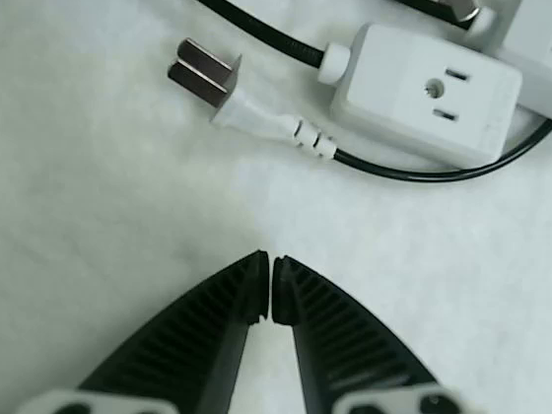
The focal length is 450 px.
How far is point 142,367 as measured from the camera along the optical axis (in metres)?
0.088

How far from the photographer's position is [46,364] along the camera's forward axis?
141mm

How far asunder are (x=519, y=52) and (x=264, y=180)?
0.090 m

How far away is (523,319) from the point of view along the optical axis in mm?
156

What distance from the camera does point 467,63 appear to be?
13.8 cm

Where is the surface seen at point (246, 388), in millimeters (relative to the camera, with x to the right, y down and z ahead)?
(-9, 58, 144)

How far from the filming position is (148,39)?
152 millimetres

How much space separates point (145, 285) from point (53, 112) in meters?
0.064

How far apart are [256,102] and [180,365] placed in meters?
0.083

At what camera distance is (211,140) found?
151mm

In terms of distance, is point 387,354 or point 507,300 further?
point 507,300

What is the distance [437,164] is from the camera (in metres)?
0.155

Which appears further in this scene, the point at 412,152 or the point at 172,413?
the point at 412,152

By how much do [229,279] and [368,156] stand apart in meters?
0.066

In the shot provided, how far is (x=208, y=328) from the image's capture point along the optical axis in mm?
100

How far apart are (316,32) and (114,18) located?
0.225 feet

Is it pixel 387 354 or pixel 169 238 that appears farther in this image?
pixel 169 238

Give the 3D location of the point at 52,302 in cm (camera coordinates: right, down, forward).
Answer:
(-7.0, 3.0, 14.3)

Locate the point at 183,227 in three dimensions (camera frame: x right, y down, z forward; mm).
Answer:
(-30, 7, 148)

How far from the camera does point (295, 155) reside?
0.153 meters

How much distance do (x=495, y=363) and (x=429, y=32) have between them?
11.8cm
